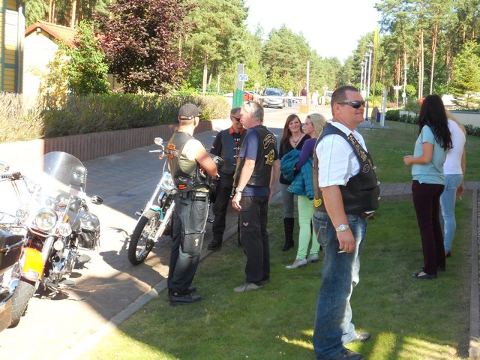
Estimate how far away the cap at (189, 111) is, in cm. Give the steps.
Endpoints: (178, 111), (201, 111)
Actual size ≈ 20.9 cm
Size in pixels = 201 - 178 = 23 px
Focal length ≈ 750 px
Depth = focal length * actual size / size in pixels = 750 * 20.9 / 23 = 681.5 cm
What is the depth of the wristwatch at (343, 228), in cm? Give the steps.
Endpoints: (336, 231), (348, 225)
Actual size ≈ 9.2 cm
Size in pixels = sqrt((348 - 336)^2 + (231 - 225)^2) = 13 px
Depth = focal length * actual size / size in pixels = 750 * 9.2 / 13 = 530.8 cm
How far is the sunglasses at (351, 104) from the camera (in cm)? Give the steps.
Endpoints: (336, 103), (364, 101)
Actual size ≈ 19.4 cm
Size in pixels = sqrt((364 - 336)^2 + (103 - 101)^2) = 28 px
Depth = focal length * actual size / size in pixels = 750 * 19.4 / 28 = 519.6 cm
